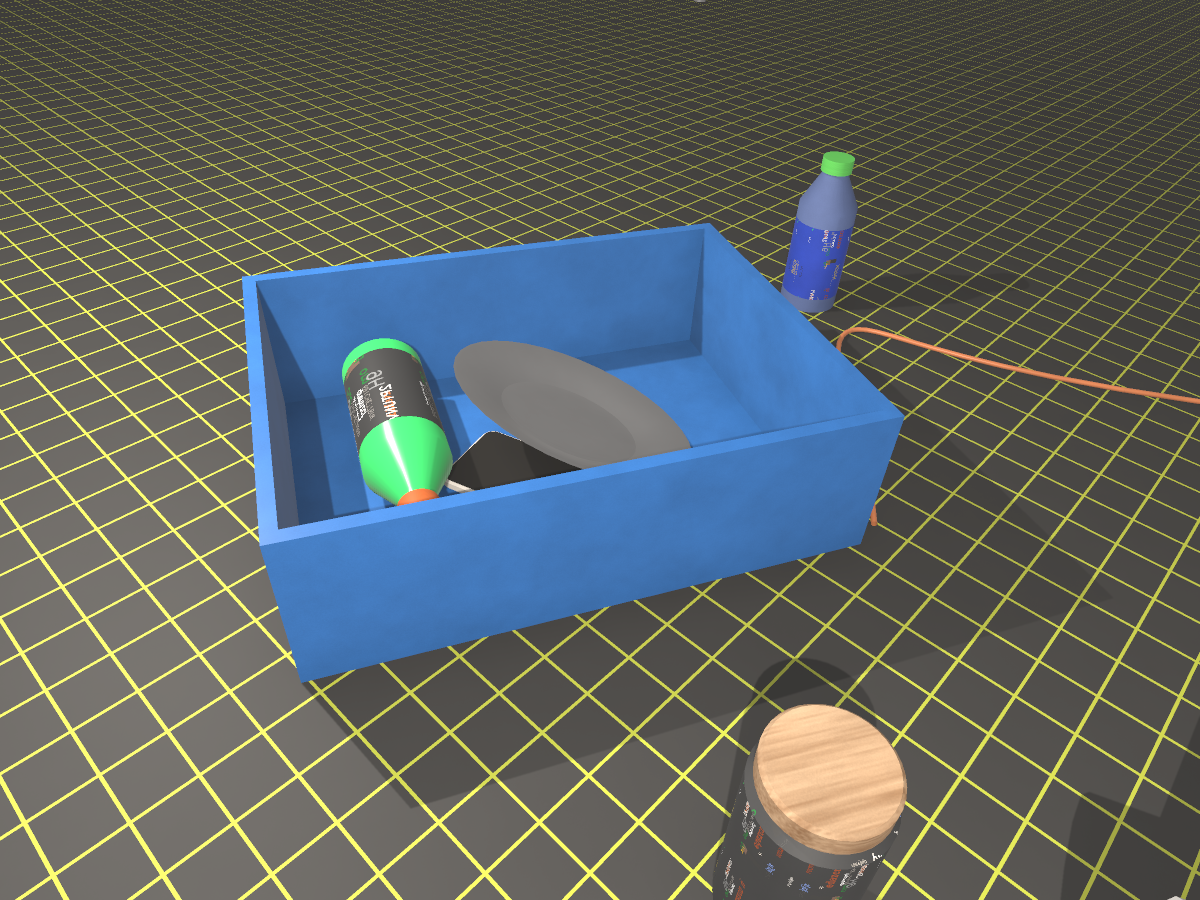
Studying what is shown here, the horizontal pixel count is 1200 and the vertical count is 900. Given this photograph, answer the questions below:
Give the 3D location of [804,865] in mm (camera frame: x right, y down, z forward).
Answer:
(82, 166, 337)

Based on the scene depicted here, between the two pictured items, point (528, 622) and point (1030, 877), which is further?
point (528, 622)

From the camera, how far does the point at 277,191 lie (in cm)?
106.3

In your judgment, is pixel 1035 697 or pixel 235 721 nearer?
pixel 235 721

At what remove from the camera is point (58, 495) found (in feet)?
2.07

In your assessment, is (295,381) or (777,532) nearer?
(777,532)

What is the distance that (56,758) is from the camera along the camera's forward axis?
1.547ft

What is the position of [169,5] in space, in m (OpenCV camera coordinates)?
(-0.885, -0.914, 1.738)

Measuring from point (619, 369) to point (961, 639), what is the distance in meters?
0.37

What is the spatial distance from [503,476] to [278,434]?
166 mm

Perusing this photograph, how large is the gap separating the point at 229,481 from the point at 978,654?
0.55 meters

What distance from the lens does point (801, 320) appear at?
642mm

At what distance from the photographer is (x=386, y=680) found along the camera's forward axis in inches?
20.48

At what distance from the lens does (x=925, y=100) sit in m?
1.48

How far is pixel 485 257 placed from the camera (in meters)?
0.70

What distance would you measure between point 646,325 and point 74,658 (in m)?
0.53

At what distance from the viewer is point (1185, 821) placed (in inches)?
18.64
